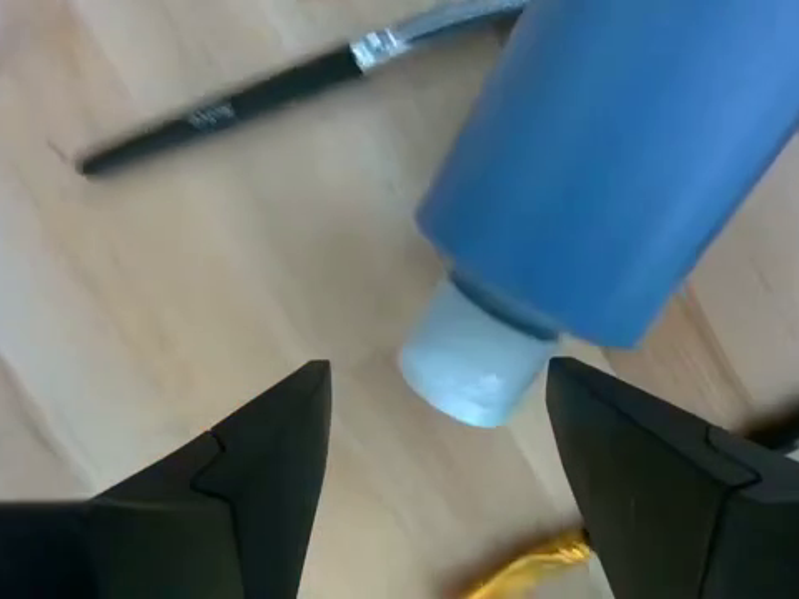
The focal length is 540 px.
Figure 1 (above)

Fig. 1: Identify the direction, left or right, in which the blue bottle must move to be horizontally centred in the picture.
Left
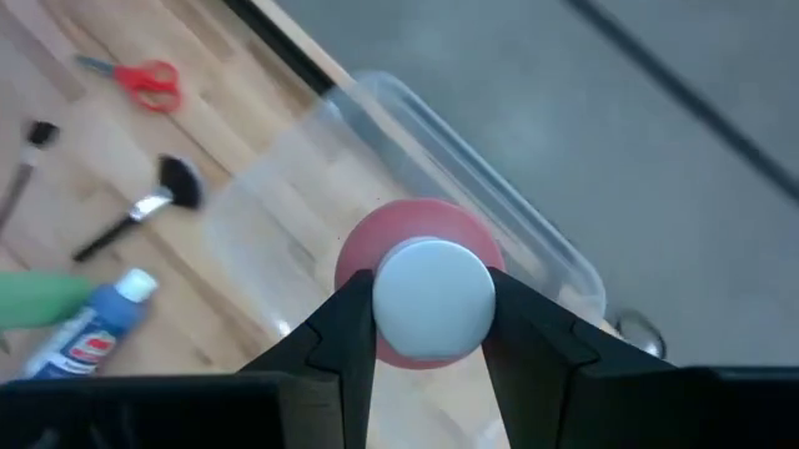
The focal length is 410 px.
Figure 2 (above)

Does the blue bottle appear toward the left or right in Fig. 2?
Left
